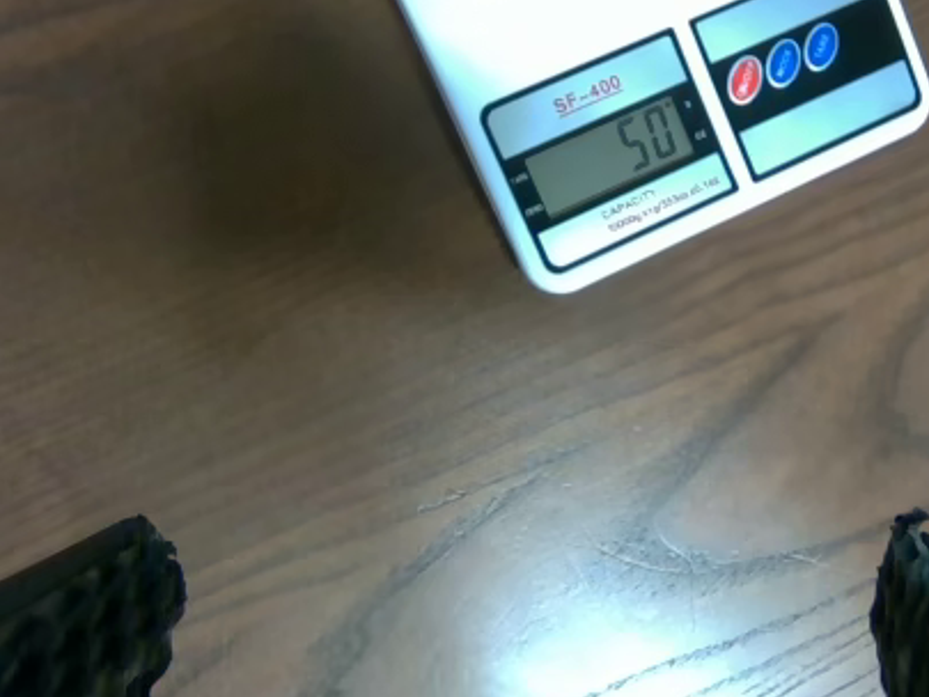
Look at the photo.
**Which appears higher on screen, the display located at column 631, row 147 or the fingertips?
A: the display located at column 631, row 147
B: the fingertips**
A

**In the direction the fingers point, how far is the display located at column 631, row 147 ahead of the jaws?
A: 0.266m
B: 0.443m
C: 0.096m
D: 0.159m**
D

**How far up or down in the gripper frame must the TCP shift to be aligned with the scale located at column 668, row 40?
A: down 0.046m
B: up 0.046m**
B

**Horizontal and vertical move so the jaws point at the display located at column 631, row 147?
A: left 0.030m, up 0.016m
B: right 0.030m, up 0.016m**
B

